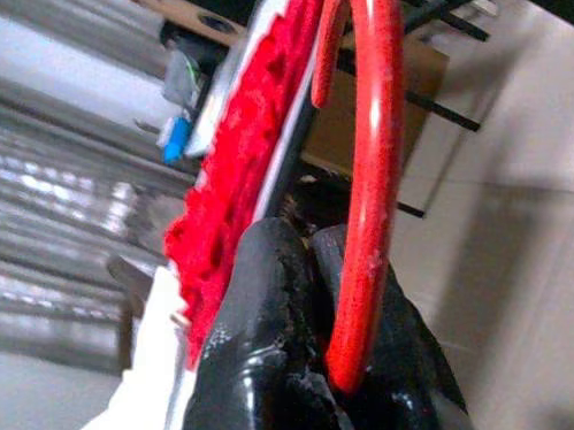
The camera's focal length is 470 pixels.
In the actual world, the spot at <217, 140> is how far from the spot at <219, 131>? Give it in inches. I'd say 0.6 in.
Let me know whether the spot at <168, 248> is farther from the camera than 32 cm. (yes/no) yes
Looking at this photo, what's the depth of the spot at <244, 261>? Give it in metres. The camera is 0.075 m from the spot at <244, 261>.
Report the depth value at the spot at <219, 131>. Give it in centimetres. Its depth is about 76.6 cm.
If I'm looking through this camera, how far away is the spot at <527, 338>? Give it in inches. Its depth is about 37.3 in.
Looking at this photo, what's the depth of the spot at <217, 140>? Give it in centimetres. 76.2 cm from the camera.
